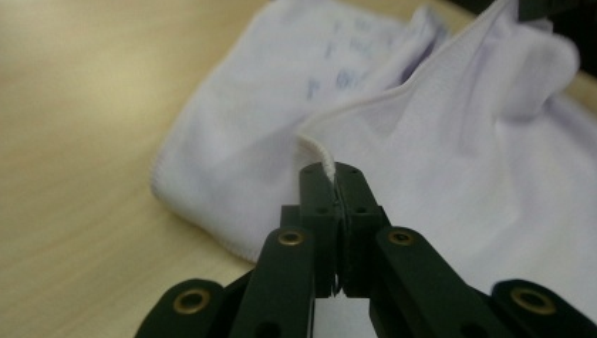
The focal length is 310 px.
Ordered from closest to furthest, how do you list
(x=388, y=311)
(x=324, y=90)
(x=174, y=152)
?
1. (x=388, y=311)
2. (x=174, y=152)
3. (x=324, y=90)

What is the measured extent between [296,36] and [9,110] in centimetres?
22.9

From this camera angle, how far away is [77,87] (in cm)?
20.5

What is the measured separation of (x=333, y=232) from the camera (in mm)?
81

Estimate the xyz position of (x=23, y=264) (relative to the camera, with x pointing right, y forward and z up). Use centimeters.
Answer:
(-12.2, 13.5, -4.2)

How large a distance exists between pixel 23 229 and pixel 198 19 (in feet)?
0.741

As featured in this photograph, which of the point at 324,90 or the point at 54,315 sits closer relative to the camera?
the point at 54,315

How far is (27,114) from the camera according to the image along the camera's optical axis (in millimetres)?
184

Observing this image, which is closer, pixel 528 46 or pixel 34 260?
pixel 34 260

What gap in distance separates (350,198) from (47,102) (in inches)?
8.18

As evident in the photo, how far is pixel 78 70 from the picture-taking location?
215 mm

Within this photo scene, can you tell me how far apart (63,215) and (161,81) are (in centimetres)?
11.5

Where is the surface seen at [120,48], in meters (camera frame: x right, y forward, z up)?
(-0.139, 0.239, 0.094)

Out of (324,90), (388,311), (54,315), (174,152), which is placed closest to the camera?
(388,311)

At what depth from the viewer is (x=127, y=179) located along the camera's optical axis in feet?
0.563

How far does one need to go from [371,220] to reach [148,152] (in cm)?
15.4

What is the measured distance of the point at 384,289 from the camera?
7.0cm

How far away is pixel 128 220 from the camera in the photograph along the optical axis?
0.158 m

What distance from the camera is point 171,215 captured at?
16.5 centimetres

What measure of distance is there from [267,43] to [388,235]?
0.832 ft

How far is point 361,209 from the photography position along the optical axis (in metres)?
0.083

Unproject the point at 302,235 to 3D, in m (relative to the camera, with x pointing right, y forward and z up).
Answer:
(0.001, 0.073, -0.016)

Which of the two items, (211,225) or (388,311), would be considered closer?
(388,311)
